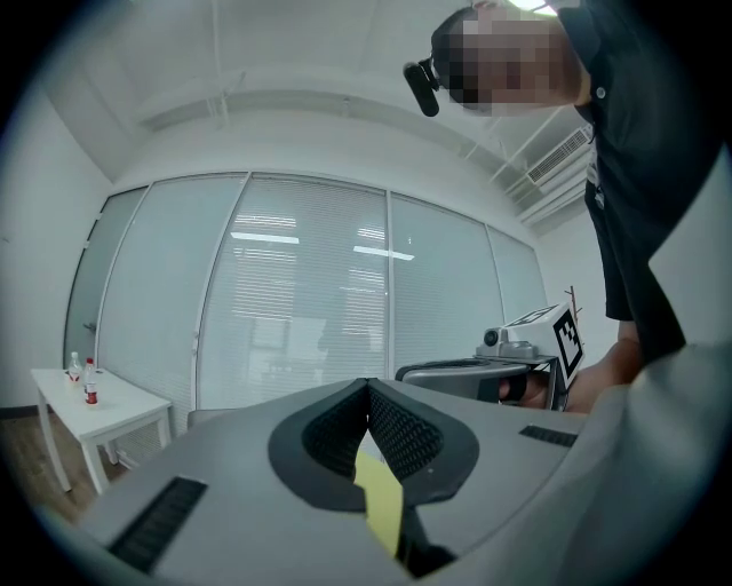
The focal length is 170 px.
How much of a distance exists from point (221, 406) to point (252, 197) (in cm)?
134.0

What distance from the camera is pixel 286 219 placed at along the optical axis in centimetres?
102.2

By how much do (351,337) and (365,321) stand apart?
122 mm

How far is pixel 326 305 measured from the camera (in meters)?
0.96

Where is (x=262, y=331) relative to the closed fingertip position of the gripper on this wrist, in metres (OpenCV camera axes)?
(-0.560, 0.142, 0.732)

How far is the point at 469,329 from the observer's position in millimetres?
1150

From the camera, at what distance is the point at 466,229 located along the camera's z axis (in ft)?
4.58

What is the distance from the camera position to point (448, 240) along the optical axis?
1.30m

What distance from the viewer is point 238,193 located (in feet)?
3.13

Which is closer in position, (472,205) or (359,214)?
(359,214)

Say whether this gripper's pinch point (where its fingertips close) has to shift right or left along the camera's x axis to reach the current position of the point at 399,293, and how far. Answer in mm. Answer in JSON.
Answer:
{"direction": "right", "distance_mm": 213}

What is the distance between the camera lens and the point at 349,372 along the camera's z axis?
905 mm

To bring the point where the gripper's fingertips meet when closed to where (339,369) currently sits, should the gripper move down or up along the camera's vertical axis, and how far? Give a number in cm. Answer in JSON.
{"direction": "down", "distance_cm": 35.3}

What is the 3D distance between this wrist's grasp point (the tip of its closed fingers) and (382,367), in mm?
925

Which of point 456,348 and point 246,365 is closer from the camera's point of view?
point 246,365

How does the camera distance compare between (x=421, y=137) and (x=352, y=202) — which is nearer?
(x=352, y=202)

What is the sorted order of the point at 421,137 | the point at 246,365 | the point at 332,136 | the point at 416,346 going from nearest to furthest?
the point at 246,365 → the point at 416,346 → the point at 332,136 → the point at 421,137

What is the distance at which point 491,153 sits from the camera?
5.302 ft

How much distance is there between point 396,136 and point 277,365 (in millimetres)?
2446

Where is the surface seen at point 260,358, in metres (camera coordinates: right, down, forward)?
(-0.557, 0.339, 0.805)

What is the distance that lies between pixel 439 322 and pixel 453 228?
849 millimetres

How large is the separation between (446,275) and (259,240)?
1302 mm

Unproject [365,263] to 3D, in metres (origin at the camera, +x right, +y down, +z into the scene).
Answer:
(0.003, -0.199, 1.080)

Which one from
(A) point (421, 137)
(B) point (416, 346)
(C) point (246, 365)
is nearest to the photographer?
(C) point (246, 365)

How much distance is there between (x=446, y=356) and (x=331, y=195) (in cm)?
139.8

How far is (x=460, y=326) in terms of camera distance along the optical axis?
3.723 feet

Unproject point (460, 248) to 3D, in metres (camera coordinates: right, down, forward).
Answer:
(0.797, -0.387, 1.312)
